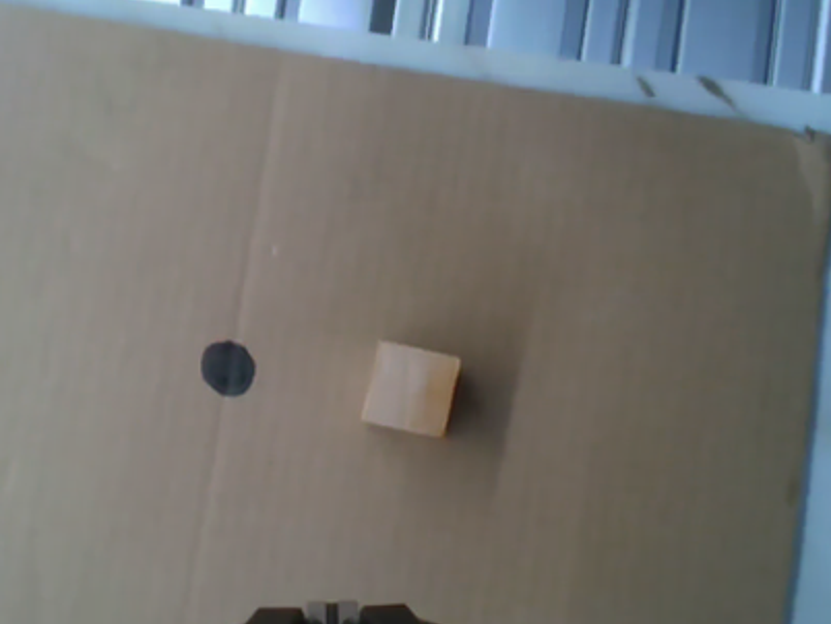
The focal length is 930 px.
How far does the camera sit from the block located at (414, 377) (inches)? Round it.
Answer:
14 in.
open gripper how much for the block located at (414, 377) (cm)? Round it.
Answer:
3 cm.
